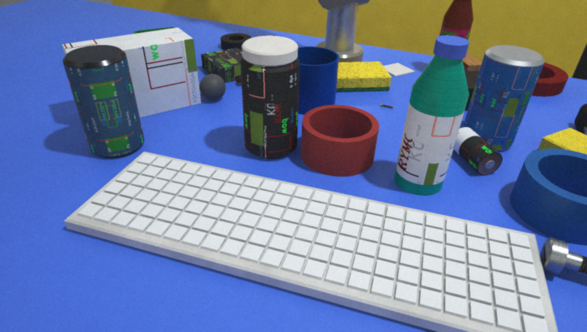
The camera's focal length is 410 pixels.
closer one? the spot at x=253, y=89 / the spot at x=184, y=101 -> the spot at x=253, y=89
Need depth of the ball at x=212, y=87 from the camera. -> 61.4 cm
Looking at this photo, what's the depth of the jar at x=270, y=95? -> 45.4 cm
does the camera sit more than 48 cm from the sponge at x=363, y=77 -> yes
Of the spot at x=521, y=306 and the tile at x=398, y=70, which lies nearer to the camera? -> the spot at x=521, y=306
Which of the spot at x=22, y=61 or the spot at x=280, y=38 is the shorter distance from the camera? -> the spot at x=280, y=38
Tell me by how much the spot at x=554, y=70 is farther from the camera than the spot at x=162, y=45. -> 16.1 cm
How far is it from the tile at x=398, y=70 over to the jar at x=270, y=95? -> 38.7 cm
